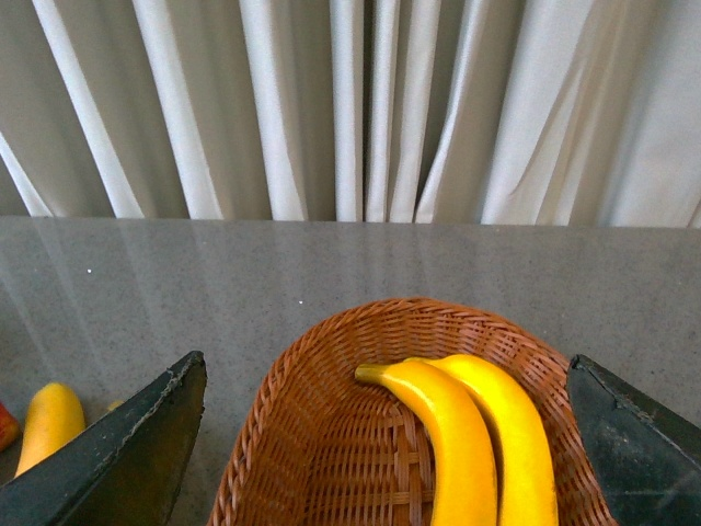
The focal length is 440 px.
distance camera the surface at (329, 421)
Roughly is fine. Reply in plain English. The surface at (329, 421) sits about 35 centimetres away.
whether the surface at (492, 456) is farther from the viewer than the surface at (388, 72)
Yes or no? no
depth of the surface at (480, 328)
Roughly is fine. Reply in plain English. Its depth is about 37 centimetres.
Need depth of the surface at (226, 432) from the camera. Roughly is fine. Reply in plain English. 36 centimetres, roughly.
Range to the surface at (380, 135)? Roughly is fine. Reply in plain English. Looks like 58 centimetres.
Find the real distance, not the image one, between the surface at (492, 456) and the surface at (388, 72). Roughly is fine. Reply in plain English. I get 44 centimetres.
How much distance separates the camera from the surface at (252, 109)? Roughly is fine. Reply in plain English. The camera is 63 centimetres from the surface at (252, 109).
